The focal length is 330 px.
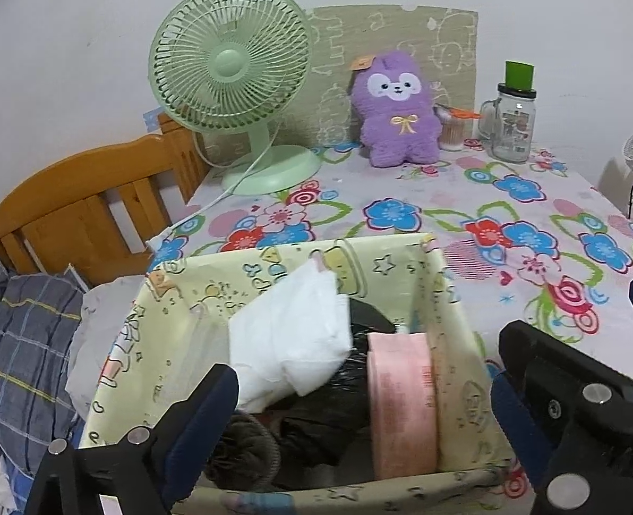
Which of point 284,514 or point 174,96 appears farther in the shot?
point 174,96

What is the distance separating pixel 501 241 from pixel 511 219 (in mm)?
54

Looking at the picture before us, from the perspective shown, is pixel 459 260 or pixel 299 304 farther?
pixel 459 260

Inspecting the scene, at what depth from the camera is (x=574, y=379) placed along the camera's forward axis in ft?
0.188

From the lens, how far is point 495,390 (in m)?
0.087

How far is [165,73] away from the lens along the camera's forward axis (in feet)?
1.130

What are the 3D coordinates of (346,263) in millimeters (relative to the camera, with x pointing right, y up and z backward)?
(19, -4, -205)

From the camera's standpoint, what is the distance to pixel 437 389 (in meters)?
0.158

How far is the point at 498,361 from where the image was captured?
21.9cm

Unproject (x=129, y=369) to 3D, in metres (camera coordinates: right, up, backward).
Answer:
(-0.113, -0.063, -0.162)

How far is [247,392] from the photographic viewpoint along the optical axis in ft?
0.586

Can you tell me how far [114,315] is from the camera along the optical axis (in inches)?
18.35

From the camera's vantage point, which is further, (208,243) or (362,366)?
(208,243)

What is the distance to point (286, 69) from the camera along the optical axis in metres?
0.370

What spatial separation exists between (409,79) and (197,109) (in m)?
0.346

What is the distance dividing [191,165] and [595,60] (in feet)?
3.079

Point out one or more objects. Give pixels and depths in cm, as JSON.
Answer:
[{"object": "pink roll", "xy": [404, 405], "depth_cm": 15.6}, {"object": "fabric bin", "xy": [444, 310], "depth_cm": 16.0}, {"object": "plush toy", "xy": [398, 110], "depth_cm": 47.9}]

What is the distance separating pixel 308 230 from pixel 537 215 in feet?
0.999
